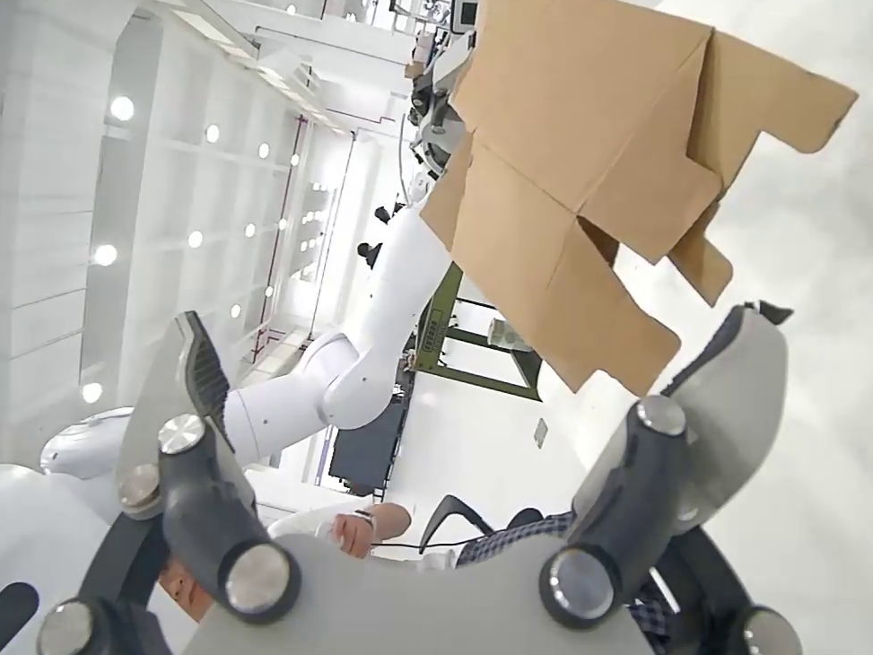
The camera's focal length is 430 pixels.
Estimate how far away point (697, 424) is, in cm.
7.8
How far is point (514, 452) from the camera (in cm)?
233.2
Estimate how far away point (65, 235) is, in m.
3.668
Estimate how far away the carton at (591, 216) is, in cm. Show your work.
Physical size ≈ 15.1 cm
Opposite edges: (533, 347), (680, 18)
Size in the image = √((680 - 533)² + (347 - 18)²) = 360 px
Depth = focal length · physical size / size in the image = 430 · 15.1 / 360 = 18.0 cm
